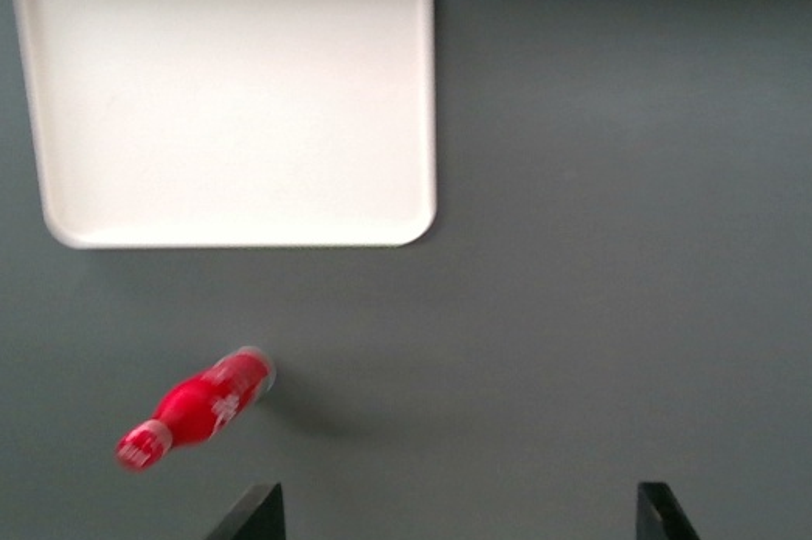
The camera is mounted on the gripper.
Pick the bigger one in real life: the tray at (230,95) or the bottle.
The tray.

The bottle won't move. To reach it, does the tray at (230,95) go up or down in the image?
Down.

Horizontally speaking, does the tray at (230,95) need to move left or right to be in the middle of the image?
Right.

